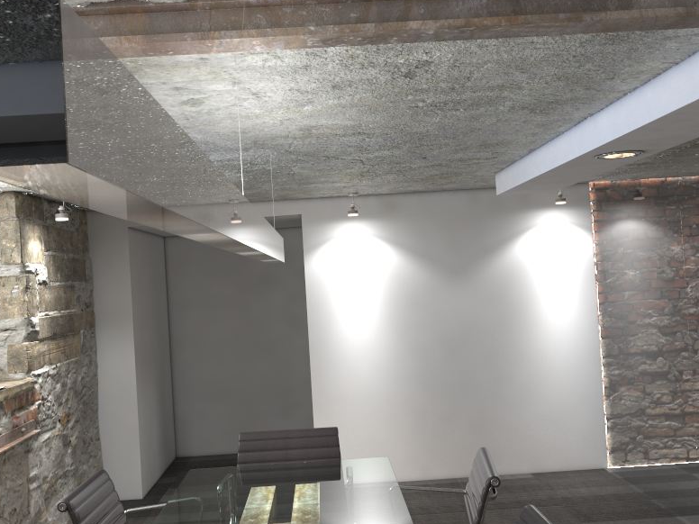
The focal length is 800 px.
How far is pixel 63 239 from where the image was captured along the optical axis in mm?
5280

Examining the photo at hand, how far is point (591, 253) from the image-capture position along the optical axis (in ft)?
19.8

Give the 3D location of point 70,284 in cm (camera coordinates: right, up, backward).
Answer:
(-188, -16, -537)

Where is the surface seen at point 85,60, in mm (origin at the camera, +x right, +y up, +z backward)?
(-192, 146, -579)

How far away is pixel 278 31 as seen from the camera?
1696mm

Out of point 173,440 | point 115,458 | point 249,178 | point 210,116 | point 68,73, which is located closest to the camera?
point 68,73

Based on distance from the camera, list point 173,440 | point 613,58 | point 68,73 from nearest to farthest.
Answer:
point 68,73 < point 613,58 < point 173,440

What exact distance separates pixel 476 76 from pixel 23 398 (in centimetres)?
318

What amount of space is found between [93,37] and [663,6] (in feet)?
4.97

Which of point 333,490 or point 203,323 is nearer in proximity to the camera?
point 333,490

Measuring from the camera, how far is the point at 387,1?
68.7 inches

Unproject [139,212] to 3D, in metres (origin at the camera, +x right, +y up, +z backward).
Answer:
(-0.23, 0.06, -0.89)

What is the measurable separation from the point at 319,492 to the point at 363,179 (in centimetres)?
238

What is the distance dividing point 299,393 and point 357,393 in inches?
57.4

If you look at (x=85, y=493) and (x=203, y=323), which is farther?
(x=203, y=323)

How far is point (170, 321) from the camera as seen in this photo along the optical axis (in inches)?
286

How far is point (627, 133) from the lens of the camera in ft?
9.77

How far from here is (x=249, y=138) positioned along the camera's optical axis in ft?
11.0

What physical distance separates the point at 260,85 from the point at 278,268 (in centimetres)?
490

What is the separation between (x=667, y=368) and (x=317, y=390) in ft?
8.01

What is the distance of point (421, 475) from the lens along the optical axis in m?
5.95

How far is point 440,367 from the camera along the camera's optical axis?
5975mm

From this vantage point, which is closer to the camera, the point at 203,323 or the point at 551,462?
the point at 551,462
